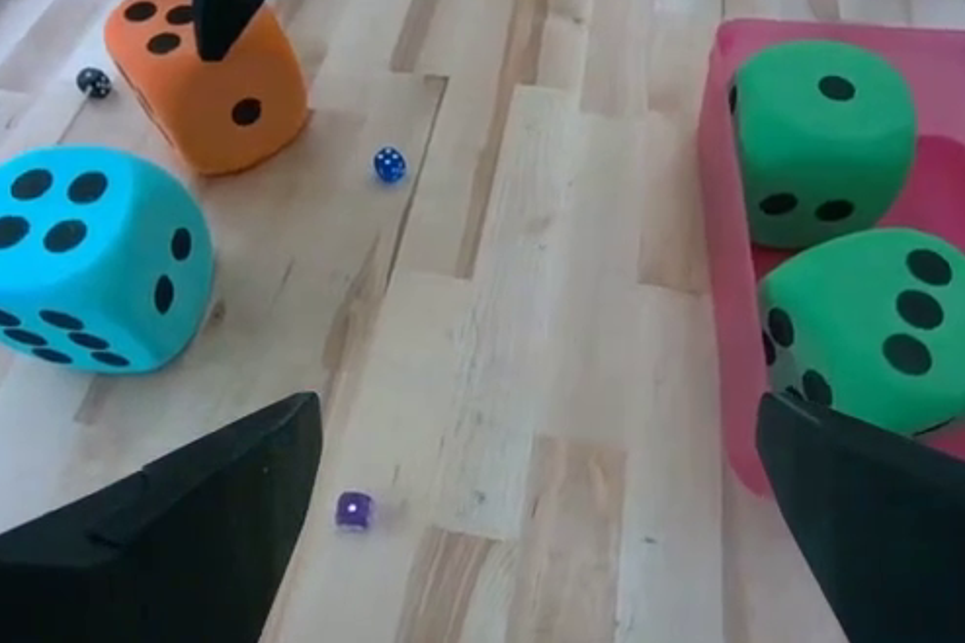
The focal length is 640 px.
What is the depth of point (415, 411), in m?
0.302
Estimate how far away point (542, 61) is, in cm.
42.8
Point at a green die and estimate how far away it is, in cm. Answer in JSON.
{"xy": [895, 341], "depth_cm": 22.9}
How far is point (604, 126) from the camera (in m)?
0.397
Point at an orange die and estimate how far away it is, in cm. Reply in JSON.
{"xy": [227, 106], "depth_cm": 33.7}
